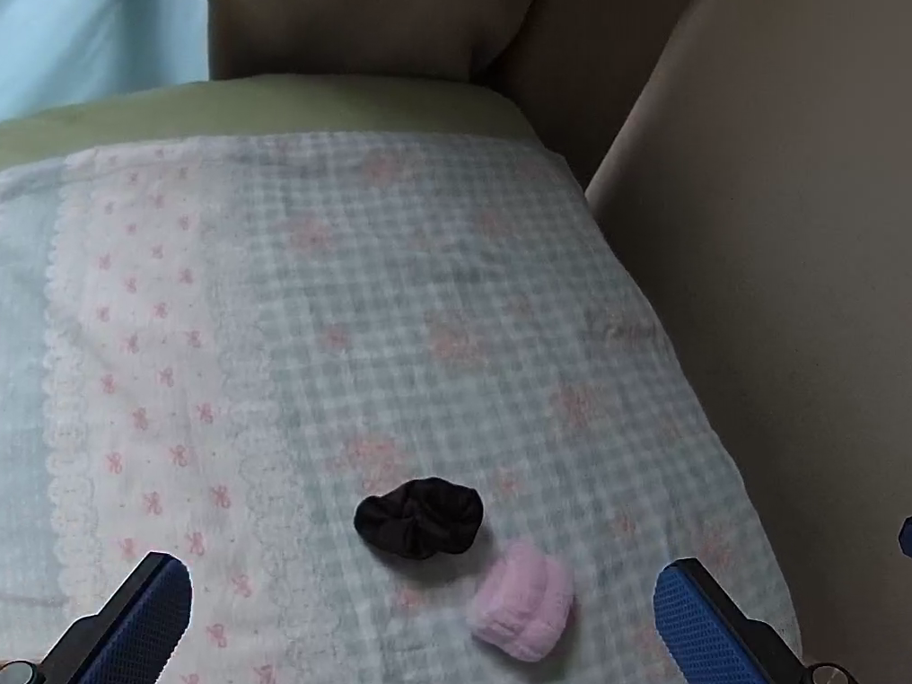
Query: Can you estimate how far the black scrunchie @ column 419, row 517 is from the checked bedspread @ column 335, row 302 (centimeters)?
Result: 19.2 cm.
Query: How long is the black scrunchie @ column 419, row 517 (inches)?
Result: 3.2 in.
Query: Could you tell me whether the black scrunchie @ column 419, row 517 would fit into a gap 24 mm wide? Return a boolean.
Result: False
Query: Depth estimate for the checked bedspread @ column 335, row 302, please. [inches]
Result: 16.9 in.
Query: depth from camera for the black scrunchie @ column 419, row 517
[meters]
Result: 0.326 m.
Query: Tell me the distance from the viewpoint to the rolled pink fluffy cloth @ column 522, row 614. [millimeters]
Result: 303 mm.
